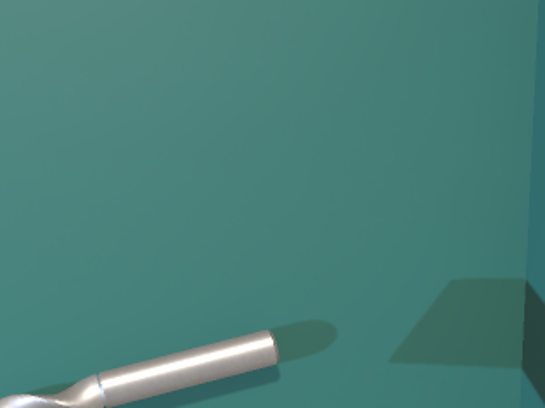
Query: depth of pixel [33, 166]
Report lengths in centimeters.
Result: 17.6 cm
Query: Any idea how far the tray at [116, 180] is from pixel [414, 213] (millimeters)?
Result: 52 mm
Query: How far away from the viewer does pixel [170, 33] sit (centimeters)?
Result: 18.3 cm
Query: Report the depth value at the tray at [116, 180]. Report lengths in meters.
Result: 0.178 m
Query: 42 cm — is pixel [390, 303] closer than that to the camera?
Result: yes
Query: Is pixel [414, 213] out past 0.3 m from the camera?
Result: no
